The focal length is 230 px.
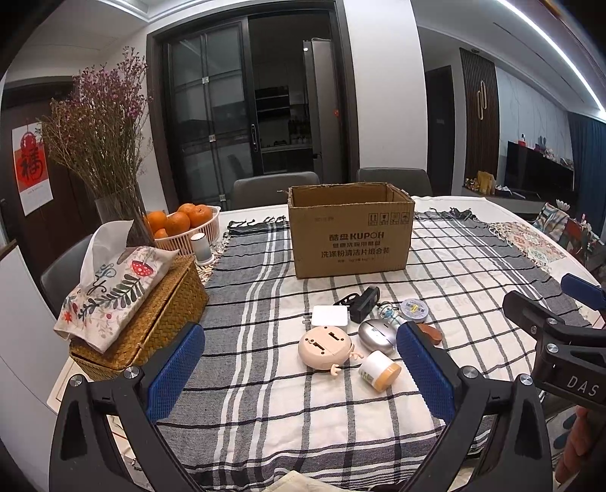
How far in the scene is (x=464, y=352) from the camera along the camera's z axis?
0.857ft

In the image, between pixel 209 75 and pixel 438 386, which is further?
pixel 209 75

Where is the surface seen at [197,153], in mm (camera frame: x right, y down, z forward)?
(-816, -824, 1589)

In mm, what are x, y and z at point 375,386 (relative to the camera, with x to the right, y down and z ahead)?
(88, 152, 232)

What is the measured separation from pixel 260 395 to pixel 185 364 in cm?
21.2

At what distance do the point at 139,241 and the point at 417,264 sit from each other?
2.055 ft

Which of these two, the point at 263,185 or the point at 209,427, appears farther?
the point at 263,185

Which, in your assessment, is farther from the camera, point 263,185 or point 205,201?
point 205,201

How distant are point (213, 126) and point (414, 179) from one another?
1459 mm

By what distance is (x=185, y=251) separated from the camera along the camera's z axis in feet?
1.881

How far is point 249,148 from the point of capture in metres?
1.599

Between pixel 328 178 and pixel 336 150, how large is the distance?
25.1cm

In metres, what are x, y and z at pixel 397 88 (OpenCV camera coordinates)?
(0.714, -1.239, 1.269)

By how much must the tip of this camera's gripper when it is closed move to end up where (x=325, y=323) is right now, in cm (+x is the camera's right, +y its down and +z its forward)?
(3.7, 6.1, 19.7)

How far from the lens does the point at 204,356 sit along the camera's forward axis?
0.308m

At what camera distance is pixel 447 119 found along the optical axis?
7.473ft

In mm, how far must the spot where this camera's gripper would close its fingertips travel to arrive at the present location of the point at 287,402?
181

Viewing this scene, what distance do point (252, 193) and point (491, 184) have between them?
2.807 meters

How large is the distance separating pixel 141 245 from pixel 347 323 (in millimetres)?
467

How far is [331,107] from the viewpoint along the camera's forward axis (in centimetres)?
155.7

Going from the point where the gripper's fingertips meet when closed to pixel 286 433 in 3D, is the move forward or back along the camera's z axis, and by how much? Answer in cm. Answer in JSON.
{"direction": "forward", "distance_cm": 7.6}

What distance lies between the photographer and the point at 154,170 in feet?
4.964

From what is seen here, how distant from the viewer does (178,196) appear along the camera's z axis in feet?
5.758

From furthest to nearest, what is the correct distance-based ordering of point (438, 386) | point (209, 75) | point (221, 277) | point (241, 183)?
point (209, 75) → point (241, 183) → point (221, 277) → point (438, 386)

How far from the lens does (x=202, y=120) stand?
145.3 centimetres

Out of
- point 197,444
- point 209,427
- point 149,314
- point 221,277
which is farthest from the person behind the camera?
point 221,277

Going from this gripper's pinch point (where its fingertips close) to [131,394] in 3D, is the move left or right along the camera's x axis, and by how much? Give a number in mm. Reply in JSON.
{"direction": "left", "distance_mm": 55}
